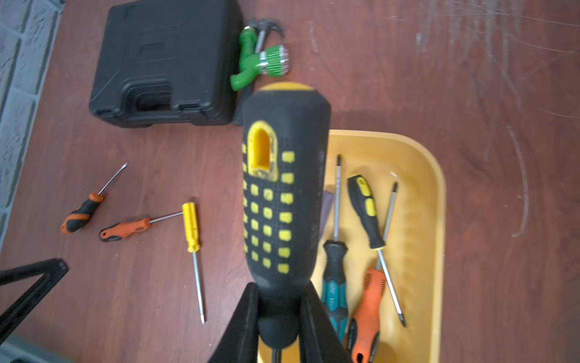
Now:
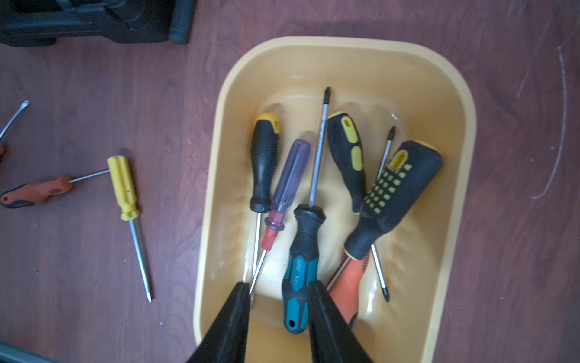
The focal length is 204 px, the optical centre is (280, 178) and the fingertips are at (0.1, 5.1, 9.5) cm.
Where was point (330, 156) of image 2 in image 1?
[350, 205]
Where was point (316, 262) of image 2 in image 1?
[344, 286]
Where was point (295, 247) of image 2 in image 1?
[327, 274]
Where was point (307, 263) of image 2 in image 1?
[338, 287]
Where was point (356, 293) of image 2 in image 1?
[377, 314]
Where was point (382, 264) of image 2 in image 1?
[398, 292]
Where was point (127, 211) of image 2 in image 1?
[192, 245]
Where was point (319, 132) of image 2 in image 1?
[336, 184]
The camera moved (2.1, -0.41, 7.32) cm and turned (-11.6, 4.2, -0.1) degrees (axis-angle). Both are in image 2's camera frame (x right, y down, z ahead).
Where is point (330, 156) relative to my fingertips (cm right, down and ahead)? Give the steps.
Match in image 1: (350, 205)
Lens distortion: small
Corrected for the turn = (350, 205) rotated by (11.6, -4.2, 0.1) degrees = (333, 163)
Shift in y = 163 − 156 = 7 px, too small to triangulate
Estimated depth ≈ 19.5 cm
Right of the camera ≈ 4.9 cm
Down from the camera ≈ -1.9 cm
Offset = (right, down, depth) − fingertips = (4.9, -1.9, 19.5) − (0.1, 5.1, 9.5) = (4.8, -7.0, 10.0) cm
Would the fingertips close on that exact spot? no
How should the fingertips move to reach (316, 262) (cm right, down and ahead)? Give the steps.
Match in image 1: (344, 286)
Lens distortion: small, but non-square pixels can throw off triangulation
Estimated depth ≈ 17.8 cm
Right of the camera ≈ 3.2 cm
Down from the camera ≈ 6.9 cm
Offset = (right, down, depth) − fingertips = (3.2, 6.9, 17.8) − (0.1, 5.1, 9.5) = (3.1, 1.8, 8.3) cm
Would the fingertips close on that exact spot? no
